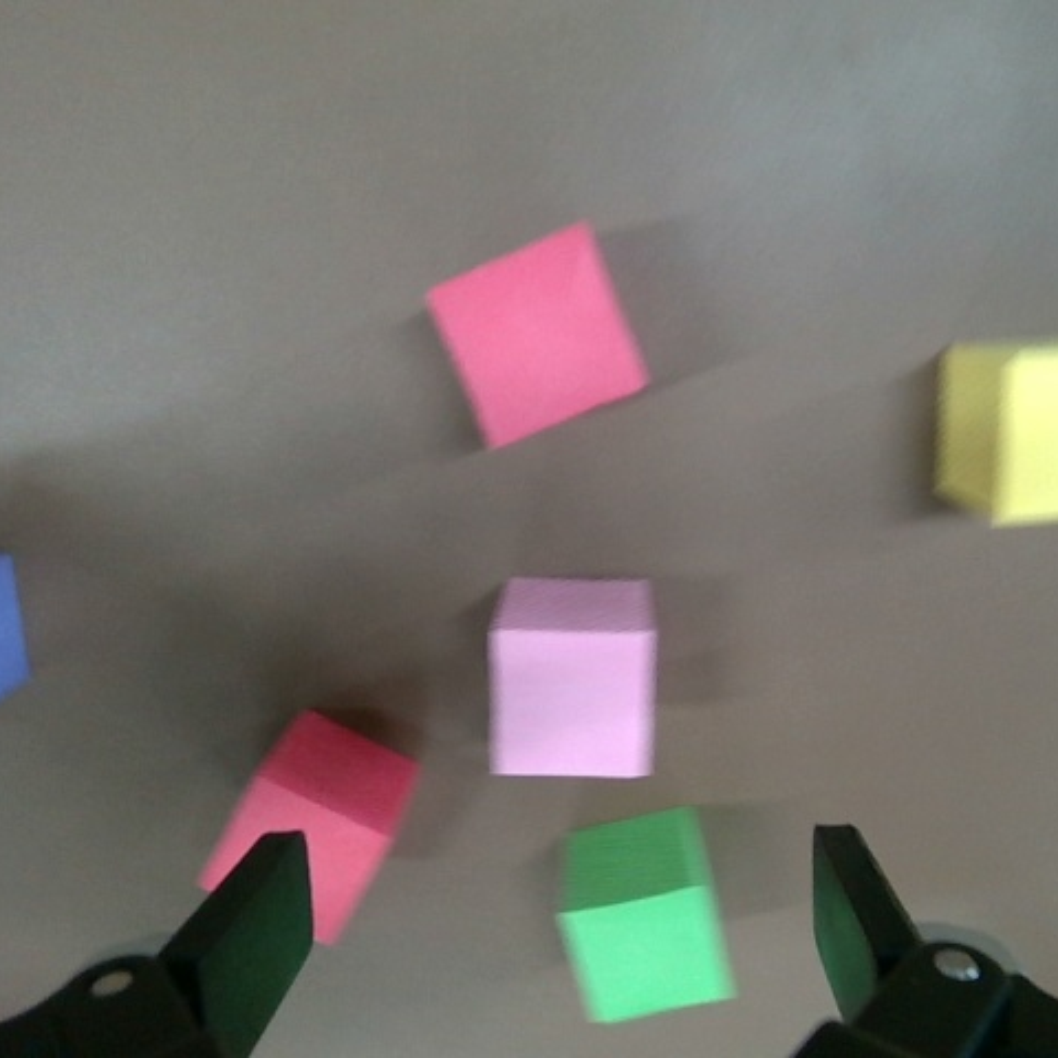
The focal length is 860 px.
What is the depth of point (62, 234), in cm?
33.7
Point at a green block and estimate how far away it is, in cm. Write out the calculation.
Location: (640, 915)
Opposite edges: (563, 932), (714, 901)
Span in the image = √((714 - 563)² + (932 - 901)²) = 154 px
Physical span ≈ 6.6 cm
Depth = focal length × physical span / span in the image = 860 × 6.6 / 154 = 36.9 cm
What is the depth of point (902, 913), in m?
0.12
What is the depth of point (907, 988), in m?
0.10
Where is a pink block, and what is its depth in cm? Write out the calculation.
Location: (532, 325)
Opposite edges: (505, 255), (571, 416)
Span in the image = √((571 - 505)² + (416 - 255)²) = 174 px
Physical span ≈ 5.8 cm
Depth = focal length × physical span / span in the image = 860 × 5.8 / 174 = 28.7 cm
